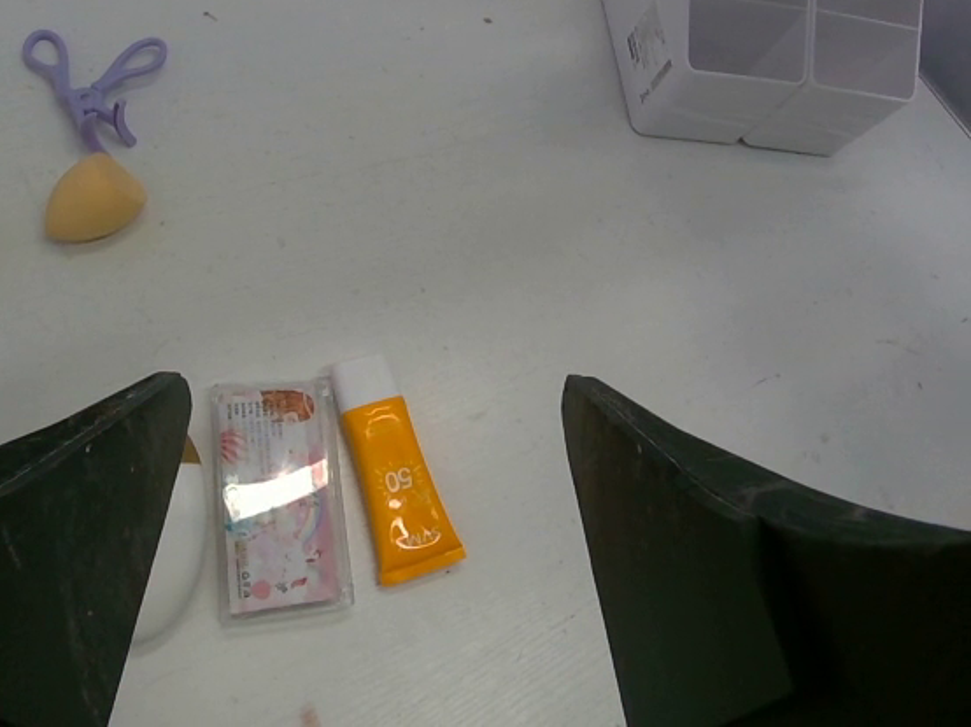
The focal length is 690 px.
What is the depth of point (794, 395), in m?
0.451
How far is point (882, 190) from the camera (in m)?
0.549
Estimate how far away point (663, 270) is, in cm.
46.6
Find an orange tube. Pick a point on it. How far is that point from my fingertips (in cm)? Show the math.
Where the fingertips would meet: at (372, 390), depth ~ 14.9 cm
Orange tube: at (416, 538), depth ~ 34.7 cm
Ahead = object depth - fingertip depth = 34.7 - 14.9 = 19.8 cm
Right of the fingertips ~ 1.5 cm
Down from the fingertips ~ 9.7 cm
Total distance = sqrt(ahead**2 + right**2 + down**2) = sqrt(19.8**2 + 1.5**2 + 9.7**2) = 22.1 cm
